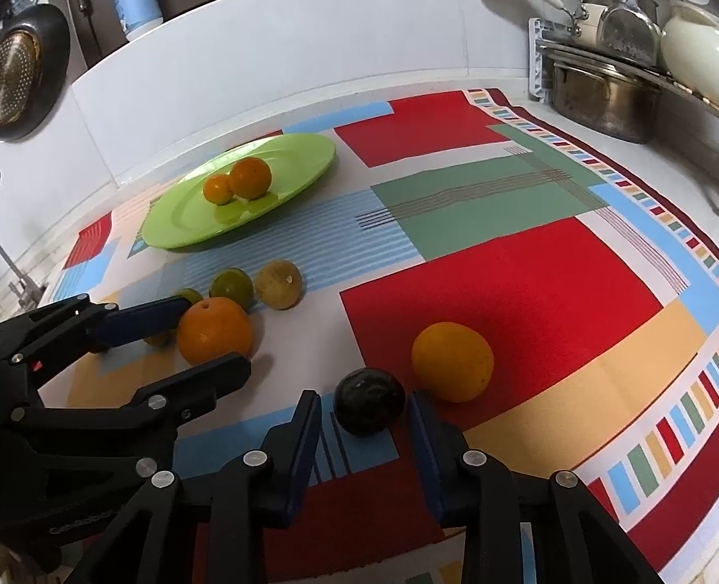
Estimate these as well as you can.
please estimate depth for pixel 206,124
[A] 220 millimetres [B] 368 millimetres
B
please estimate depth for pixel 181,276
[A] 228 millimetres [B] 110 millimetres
A
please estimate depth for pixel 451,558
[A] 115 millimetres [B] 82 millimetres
B
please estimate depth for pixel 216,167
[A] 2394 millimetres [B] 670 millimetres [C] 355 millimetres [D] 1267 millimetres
C
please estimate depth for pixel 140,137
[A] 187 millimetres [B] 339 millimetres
B
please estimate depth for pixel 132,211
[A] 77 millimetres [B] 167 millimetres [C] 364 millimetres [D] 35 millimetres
C
